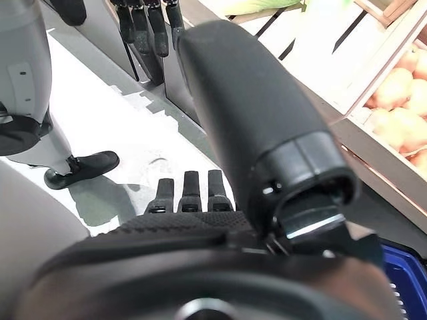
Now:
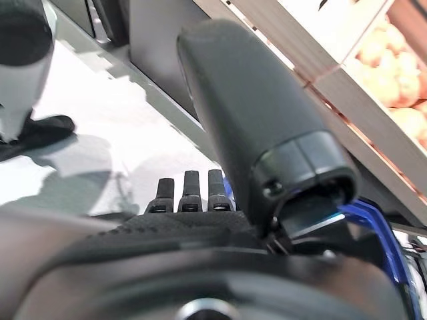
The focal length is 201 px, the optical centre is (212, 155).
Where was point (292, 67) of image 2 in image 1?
hidden
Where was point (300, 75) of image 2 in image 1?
hidden
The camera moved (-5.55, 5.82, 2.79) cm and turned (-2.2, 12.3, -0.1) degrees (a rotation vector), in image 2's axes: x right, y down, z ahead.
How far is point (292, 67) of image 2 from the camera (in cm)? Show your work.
In image 1: hidden, so can't triangulate
Depth ≈ 32.7 cm
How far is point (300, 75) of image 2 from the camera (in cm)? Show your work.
In image 1: hidden, so can't triangulate
Depth ≈ 32.7 cm
